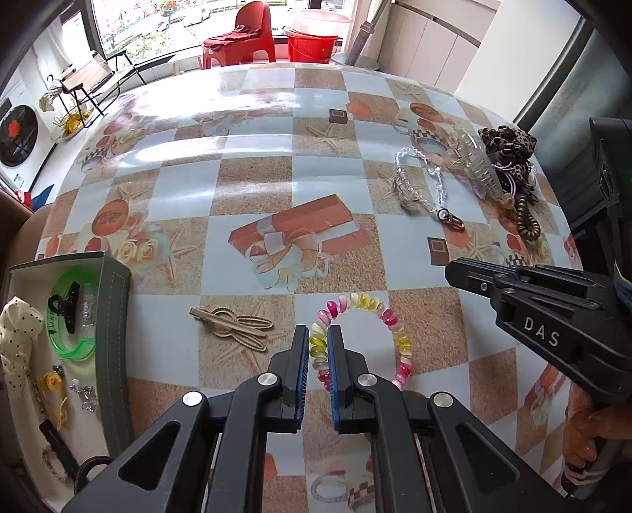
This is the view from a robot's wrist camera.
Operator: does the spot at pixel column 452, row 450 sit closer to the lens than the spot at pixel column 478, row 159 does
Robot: yes
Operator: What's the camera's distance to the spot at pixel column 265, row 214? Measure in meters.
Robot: 0.180 m
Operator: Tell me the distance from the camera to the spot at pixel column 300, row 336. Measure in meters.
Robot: 0.109 m
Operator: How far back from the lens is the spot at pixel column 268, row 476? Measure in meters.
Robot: 0.115 m
